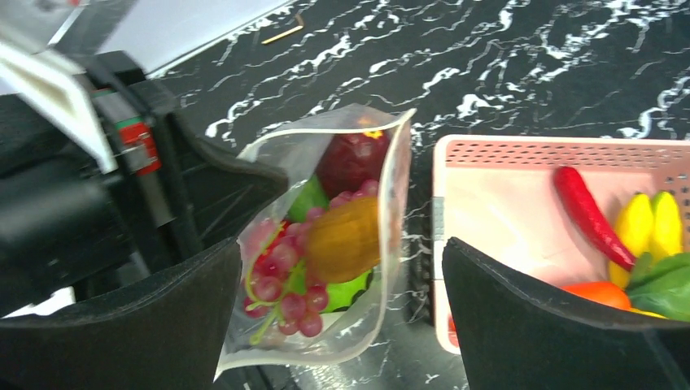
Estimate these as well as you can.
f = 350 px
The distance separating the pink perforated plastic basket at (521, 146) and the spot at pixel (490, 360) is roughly 31.6 centimetres.
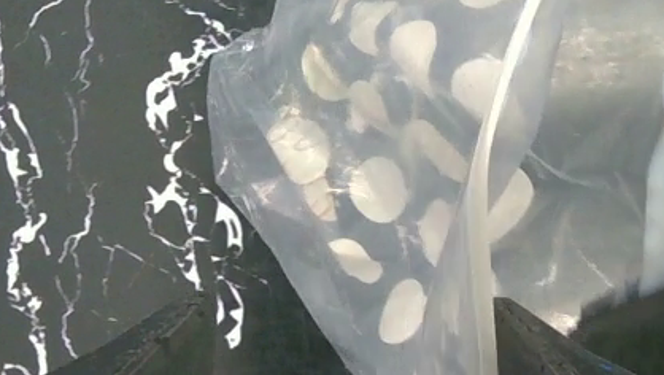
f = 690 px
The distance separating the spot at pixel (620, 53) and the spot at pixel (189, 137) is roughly 22.1 centimetres.
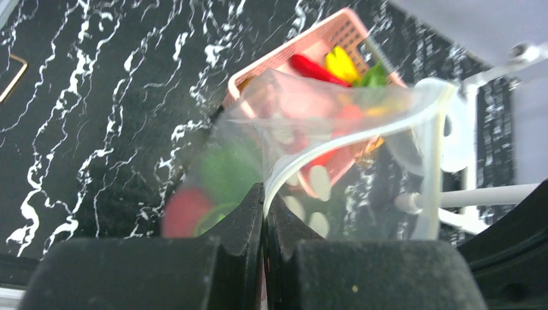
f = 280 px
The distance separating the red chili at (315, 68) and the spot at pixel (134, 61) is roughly 29.5 centimetres.
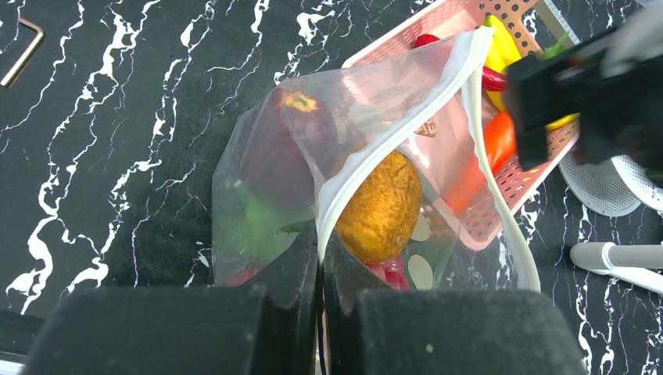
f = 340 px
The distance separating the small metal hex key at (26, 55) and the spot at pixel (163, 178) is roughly 15.4 centimetres.
